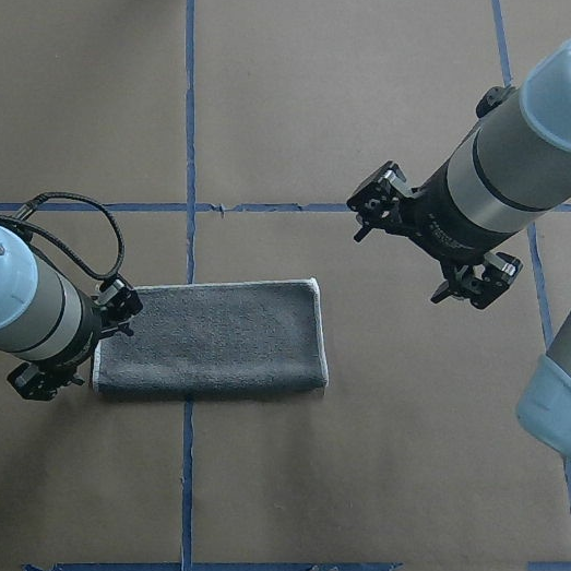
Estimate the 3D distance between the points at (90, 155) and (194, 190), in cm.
13.7
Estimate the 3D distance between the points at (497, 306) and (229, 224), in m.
0.316
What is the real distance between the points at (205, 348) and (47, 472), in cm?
20.9
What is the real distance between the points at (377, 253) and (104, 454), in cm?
38.0
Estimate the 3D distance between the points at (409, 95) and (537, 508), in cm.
50.6
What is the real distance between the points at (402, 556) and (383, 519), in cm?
3.9
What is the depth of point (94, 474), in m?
0.788
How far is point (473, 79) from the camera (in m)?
0.968
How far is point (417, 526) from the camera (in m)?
0.770
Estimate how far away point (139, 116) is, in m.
0.940
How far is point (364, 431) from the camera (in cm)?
80.6
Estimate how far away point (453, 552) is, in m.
0.764
